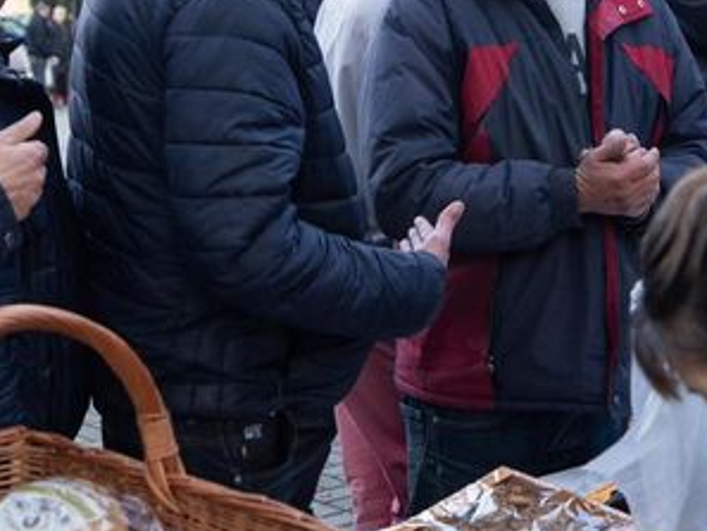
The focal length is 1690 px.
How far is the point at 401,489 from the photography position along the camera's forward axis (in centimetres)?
424

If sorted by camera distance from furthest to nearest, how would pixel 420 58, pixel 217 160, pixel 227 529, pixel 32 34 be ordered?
1. pixel 32 34
2. pixel 420 58
3. pixel 217 160
4. pixel 227 529

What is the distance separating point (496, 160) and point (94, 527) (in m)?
1.74

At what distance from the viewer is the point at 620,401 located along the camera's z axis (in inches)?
137

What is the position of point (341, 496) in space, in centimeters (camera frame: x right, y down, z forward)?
(-4, 81, 595)

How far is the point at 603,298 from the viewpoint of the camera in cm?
346

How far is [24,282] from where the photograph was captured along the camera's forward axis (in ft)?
8.92

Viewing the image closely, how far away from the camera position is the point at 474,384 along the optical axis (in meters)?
3.44

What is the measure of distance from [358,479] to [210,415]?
1495mm

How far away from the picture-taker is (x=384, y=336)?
9.41 ft

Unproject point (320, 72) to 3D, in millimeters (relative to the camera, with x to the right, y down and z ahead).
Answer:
(-56, -326, 2839)

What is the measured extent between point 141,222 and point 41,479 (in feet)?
2.51

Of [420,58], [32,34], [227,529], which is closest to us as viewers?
[227,529]

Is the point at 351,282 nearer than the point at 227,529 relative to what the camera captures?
No

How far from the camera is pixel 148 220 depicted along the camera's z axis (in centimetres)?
281

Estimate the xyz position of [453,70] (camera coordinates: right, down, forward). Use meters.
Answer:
(0.21, -0.40, 3.47)

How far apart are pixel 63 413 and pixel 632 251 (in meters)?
1.30

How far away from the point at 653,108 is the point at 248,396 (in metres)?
1.27

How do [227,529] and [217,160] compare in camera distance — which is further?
[217,160]

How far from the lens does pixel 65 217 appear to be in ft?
9.36

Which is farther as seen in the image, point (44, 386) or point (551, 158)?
point (551, 158)

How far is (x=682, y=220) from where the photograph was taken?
166 cm

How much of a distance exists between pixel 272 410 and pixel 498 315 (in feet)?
2.41
